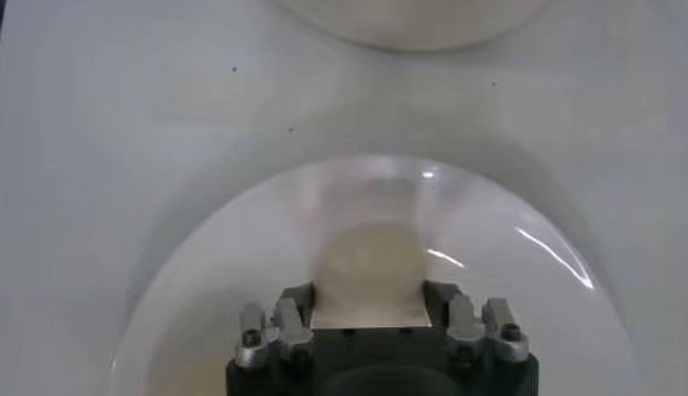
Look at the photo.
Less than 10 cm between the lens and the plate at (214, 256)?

no

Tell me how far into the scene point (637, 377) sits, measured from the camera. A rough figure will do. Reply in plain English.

Relative to the camera, point (637, 377) sits at a depth of 23 cm.

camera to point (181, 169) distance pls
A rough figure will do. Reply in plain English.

Point (181, 169) has a depth from the camera of 27 cm.

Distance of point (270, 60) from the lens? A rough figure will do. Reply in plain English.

Relative to the camera, point (270, 60) sits at a depth of 29 cm.

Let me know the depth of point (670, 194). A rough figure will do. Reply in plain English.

Point (670, 194) is at a depth of 28 cm.

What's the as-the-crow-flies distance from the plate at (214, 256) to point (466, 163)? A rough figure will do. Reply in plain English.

In the real scene, the plate at (214, 256) and point (466, 163) are separated by 18 cm, point to point.

